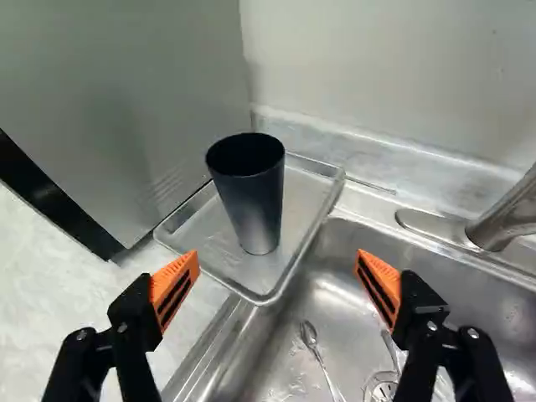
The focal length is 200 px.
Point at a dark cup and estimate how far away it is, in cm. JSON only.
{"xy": [247, 202], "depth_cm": 22.1}
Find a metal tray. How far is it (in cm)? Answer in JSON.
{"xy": [219, 252], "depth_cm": 32.2}
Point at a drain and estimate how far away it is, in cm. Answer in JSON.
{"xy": [384, 390], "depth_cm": 37.4}
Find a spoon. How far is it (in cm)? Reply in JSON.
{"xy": [310, 336], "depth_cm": 42.3}
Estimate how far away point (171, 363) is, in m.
0.235
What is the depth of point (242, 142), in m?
0.251
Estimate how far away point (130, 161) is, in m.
0.246
